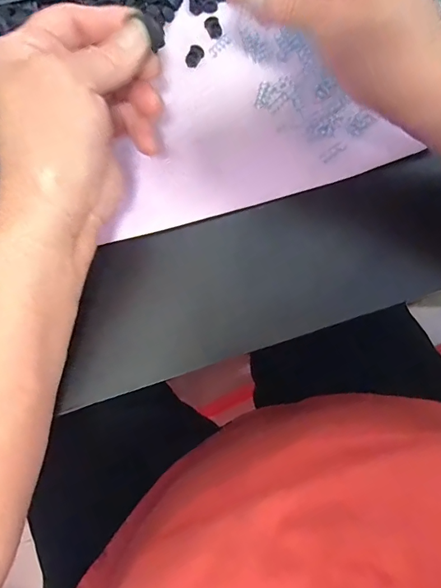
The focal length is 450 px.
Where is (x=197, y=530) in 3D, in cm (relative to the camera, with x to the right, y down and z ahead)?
(-1.2, 12.6, 24.2)

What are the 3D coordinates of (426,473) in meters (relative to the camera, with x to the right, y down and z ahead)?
(0.105, 0.091, 0.232)

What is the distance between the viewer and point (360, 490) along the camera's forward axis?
0.23 m

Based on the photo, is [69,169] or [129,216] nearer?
[69,169]

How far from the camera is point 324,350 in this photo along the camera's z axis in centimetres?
46.2

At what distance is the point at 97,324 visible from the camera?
28.8 centimetres

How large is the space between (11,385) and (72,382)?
6.4 centimetres

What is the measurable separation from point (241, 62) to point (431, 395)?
0.34 metres

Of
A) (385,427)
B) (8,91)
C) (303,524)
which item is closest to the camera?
(8,91)

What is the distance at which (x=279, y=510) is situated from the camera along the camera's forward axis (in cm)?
23.3

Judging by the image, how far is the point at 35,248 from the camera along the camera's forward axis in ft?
0.66

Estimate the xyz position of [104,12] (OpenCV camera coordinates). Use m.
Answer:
(-0.061, -0.149, 0.232)

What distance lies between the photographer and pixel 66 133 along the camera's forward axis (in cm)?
19.5

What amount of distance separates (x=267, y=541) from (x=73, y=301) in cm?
15.1

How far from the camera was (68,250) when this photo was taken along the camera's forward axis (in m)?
0.21

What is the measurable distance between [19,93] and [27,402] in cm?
14.4

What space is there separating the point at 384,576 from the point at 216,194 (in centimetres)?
22.3

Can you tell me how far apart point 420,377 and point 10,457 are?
37.1 cm

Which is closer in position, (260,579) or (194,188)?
(260,579)

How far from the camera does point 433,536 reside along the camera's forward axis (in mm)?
202

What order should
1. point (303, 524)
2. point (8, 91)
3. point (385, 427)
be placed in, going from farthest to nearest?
point (385, 427) → point (303, 524) → point (8, 91)

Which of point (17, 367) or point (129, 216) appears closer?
point (17, 367)

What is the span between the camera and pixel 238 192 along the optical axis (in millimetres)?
295
